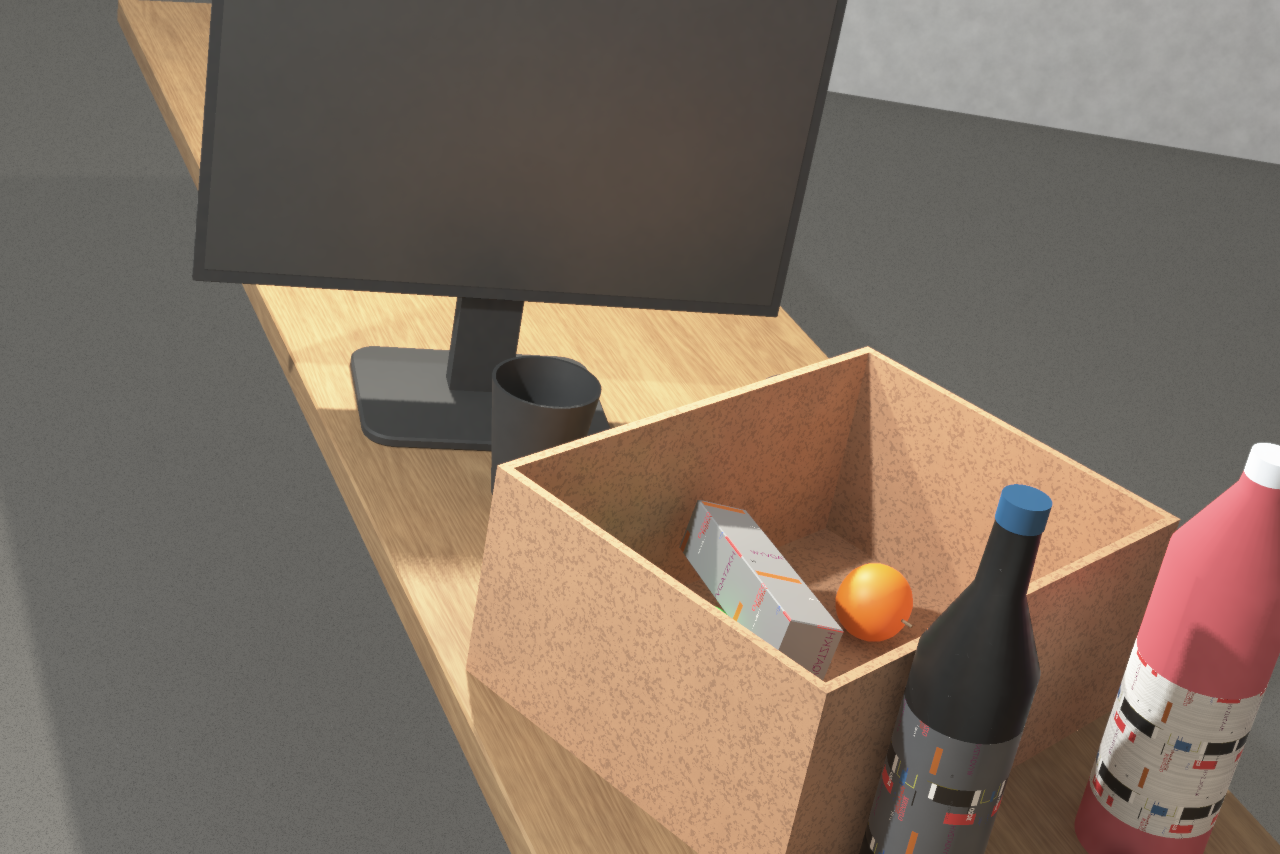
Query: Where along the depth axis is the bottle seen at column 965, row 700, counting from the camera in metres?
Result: 1.2 metres
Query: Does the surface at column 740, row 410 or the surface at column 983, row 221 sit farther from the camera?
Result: the surface at column 983, row 221
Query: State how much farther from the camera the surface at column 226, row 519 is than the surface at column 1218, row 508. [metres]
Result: 1.6 metres
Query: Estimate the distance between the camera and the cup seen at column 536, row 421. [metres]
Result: 1.6 metres
